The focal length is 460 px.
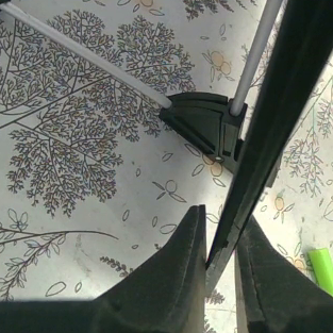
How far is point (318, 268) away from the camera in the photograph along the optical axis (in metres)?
0.274

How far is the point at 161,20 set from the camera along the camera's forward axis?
24.8 centimetres

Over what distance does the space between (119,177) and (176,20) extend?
98mm

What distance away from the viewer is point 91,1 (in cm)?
22.5

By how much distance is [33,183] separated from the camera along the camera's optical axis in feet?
0.630

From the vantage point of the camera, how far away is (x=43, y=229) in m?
0.190

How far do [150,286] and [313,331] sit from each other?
54mm

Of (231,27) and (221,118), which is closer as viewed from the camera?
(221,118)

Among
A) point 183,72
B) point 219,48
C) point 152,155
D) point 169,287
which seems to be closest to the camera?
point 169,287

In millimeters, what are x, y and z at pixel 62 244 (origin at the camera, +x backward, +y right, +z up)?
(-193, -41, -31)

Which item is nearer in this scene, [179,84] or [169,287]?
[169,287]

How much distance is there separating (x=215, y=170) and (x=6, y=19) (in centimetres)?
12.2

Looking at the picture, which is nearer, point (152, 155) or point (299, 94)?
point (299, 94)

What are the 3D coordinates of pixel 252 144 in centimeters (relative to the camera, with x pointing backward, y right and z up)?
(-6.8, 1.3, 0.3)

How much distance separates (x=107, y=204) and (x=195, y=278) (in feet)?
0.402

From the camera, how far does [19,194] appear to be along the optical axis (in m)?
0.188

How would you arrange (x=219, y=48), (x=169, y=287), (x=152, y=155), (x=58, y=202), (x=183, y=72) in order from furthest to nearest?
(x=219, y=48) > (x=183, y=72) > (x=152, y=155) > (x=58, y=202) > (x=169, y=287)

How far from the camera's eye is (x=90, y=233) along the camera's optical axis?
0.659 feet

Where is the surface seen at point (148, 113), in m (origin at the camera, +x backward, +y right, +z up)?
(-0.231, -0.008, 0.027)

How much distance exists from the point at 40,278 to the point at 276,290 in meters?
0.127

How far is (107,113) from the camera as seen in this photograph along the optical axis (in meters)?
0.218

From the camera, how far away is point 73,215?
0.651 feet

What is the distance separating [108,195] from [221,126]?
0.245 feet
